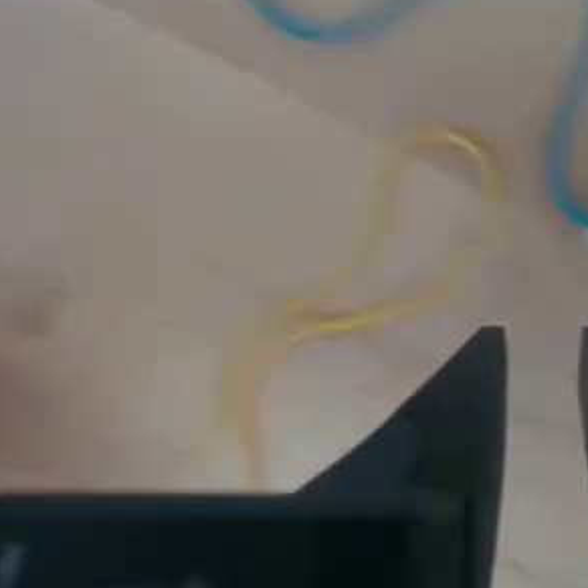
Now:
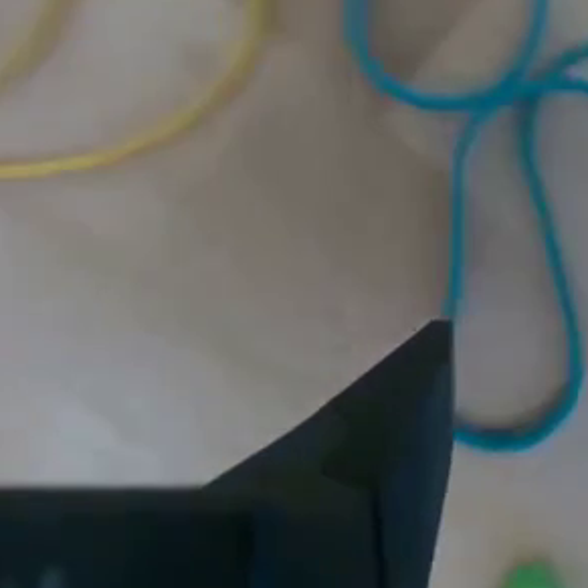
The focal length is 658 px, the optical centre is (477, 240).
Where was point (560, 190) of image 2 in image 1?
out of view
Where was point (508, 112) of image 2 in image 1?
out of view
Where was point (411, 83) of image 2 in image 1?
out of view
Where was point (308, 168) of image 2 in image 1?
[539, 283]
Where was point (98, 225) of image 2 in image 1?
[414, 344]
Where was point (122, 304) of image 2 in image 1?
hidden
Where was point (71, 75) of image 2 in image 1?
[390, 257]
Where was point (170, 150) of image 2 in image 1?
[452, 289]
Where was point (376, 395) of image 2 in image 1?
on the gripper
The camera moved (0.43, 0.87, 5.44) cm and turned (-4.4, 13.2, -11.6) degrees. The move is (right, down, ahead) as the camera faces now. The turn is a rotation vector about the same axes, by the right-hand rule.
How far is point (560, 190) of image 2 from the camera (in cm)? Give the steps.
Match in image 1: out of view, so can't triangulate
Depth ≈ 11.0 cm
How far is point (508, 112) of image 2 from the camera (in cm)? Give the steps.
Match in image 1: out of view, so can't triangulate
Depth ≈ 10.4 cm
